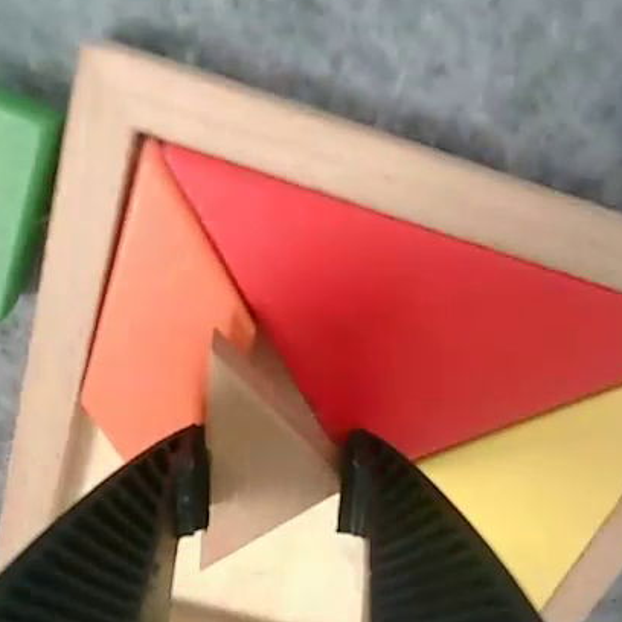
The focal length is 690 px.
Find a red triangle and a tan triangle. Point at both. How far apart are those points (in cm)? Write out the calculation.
Red triangle: at (427, 314), depth ≈ 11.3 cm
Tan triangle: at (252, 406), depth ≈ 11.1 cm
Gap in the image plane ≈ 3.2 cm
Depth gap = 11.3 - 11.1 = 0.2 cm
Total distance = sqrt(gap in the image plane^2 + depth gap^2) = sqrt(3.2^2 + 0.2^2) = 3.2 cm
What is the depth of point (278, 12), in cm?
10.3
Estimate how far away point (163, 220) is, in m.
0.108
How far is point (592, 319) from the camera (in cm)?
11.2
